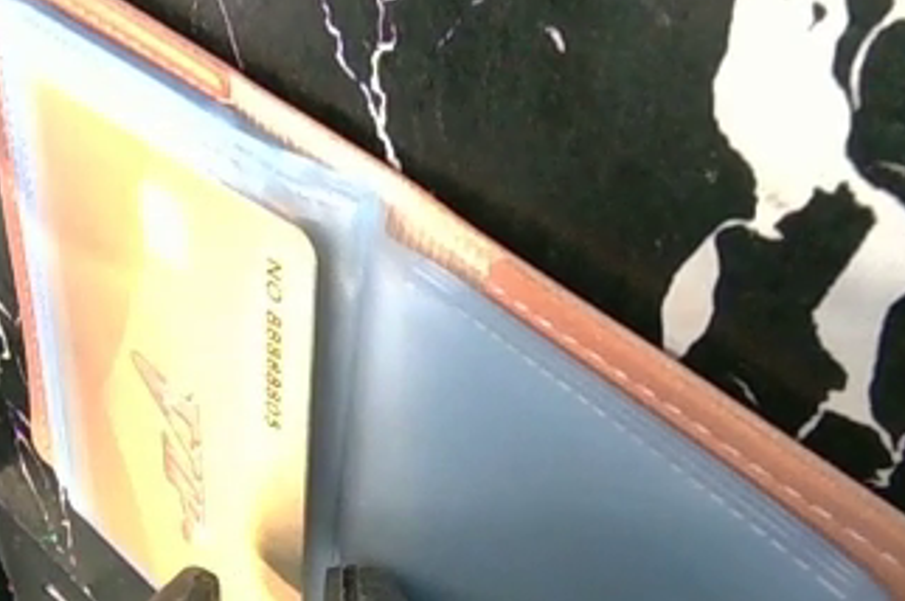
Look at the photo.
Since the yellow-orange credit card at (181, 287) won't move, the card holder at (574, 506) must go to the left in the image to meet it.
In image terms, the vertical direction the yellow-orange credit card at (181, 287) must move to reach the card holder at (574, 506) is down.
